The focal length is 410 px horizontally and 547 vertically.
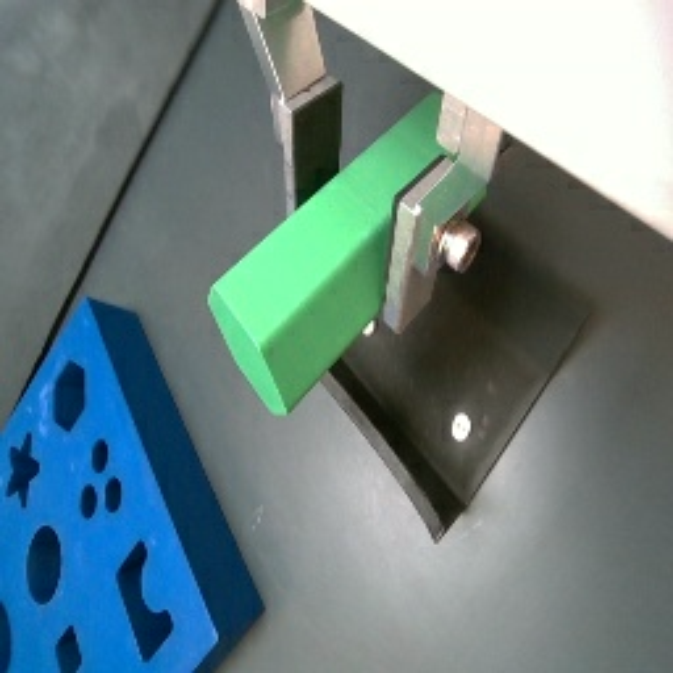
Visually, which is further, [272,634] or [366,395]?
[272,634]

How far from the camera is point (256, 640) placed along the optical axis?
0.284 metres

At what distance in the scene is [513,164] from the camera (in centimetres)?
25.2

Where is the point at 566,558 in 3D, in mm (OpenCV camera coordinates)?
(125, 87, 215)

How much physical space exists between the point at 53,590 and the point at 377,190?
13.94 inches

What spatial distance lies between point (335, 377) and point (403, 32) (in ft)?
0.519

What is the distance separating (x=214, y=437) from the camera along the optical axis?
32.2cm

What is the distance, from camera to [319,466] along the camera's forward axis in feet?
0.922

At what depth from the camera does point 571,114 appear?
62 mm

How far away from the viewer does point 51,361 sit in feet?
1.120

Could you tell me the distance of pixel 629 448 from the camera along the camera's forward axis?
20.9 centimetres

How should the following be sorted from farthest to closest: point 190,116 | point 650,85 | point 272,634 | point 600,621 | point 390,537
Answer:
point 190,116 > point 272,634 > point 390,537 > point 600,621 > point 650,85

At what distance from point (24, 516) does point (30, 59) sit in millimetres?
291

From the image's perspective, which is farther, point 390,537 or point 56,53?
point 56,53

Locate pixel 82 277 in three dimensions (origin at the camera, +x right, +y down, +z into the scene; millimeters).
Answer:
(-251, -48, 418)

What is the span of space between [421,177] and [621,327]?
166 millimetres

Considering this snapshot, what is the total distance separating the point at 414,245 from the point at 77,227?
393mm

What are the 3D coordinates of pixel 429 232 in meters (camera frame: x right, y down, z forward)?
(0.029, -0.023, 0.116)

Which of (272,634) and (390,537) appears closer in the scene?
(390,537)

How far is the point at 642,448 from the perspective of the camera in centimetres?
20.7

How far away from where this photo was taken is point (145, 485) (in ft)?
0.914

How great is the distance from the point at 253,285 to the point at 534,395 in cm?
17.0

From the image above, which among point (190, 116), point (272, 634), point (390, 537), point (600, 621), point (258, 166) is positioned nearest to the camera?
point (600, 621)
